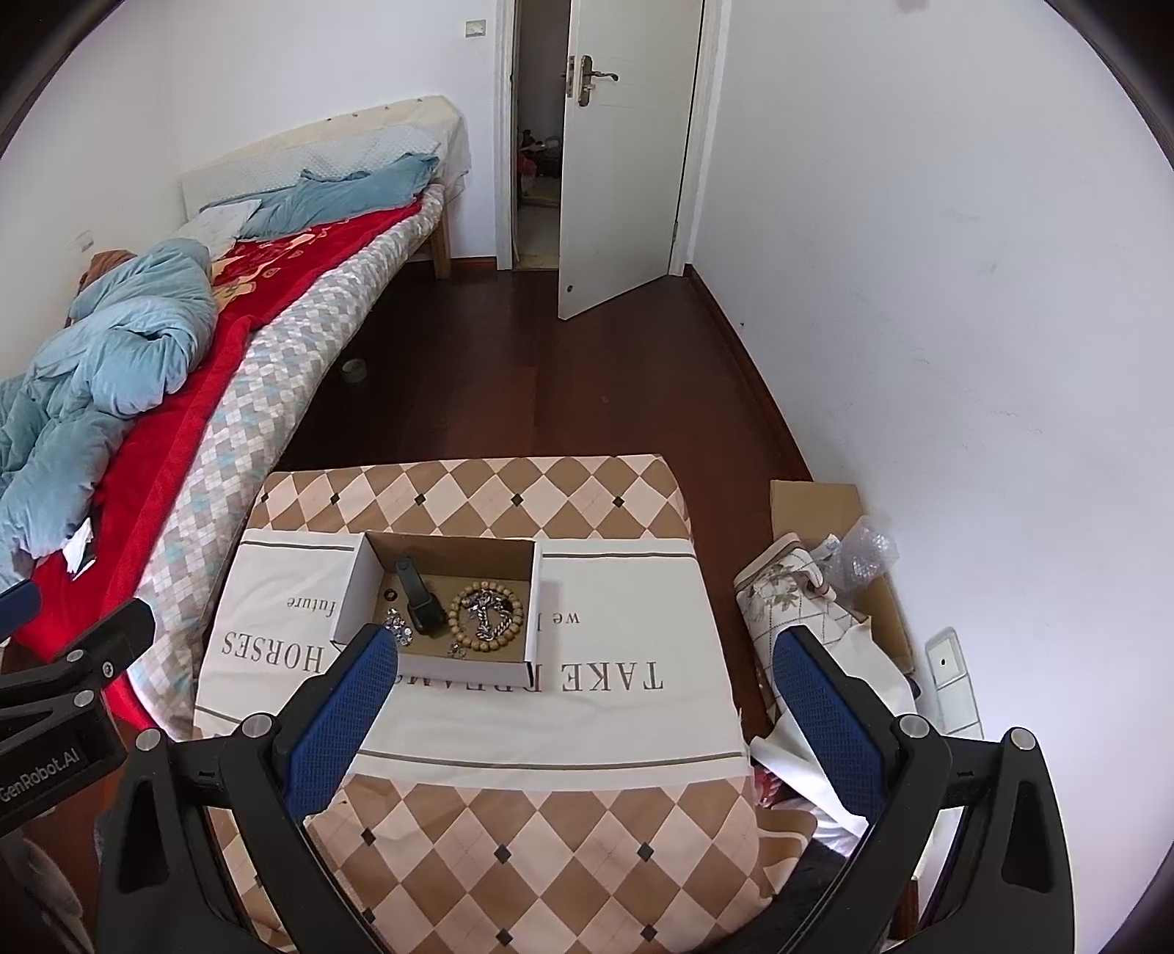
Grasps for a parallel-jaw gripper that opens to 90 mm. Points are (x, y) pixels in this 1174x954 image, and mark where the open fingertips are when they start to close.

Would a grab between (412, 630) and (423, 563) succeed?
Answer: No

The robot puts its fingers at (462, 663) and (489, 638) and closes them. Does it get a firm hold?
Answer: No

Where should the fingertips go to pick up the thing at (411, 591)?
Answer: [[385, 585], [449, 588]]

